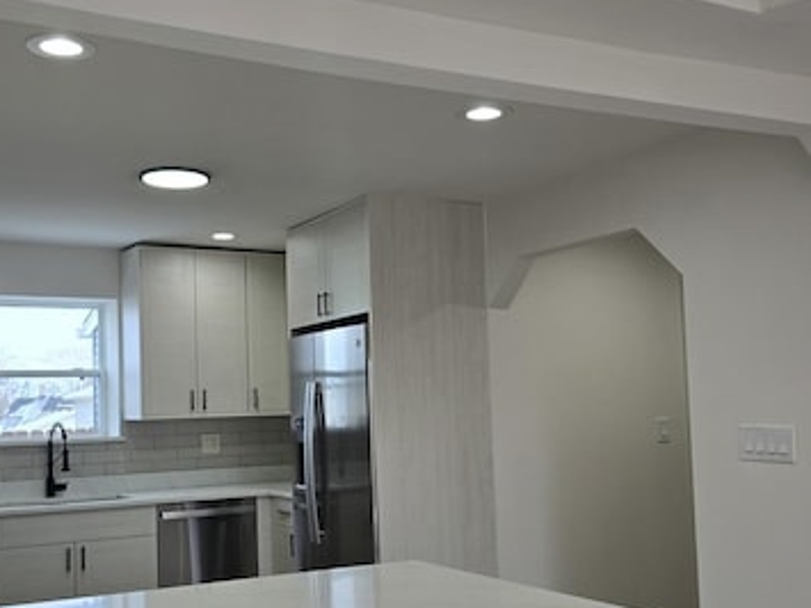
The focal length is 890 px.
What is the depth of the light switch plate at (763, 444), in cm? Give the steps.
Endpoints: (737, 444), (796, 444)
Physical size ≈ 20.4 cm
Size in pixels = 796 - 737 = 59 px
Depth = focal length · physical size / size in pixels = 890 · 20.4 / 59 = 307.7 cm
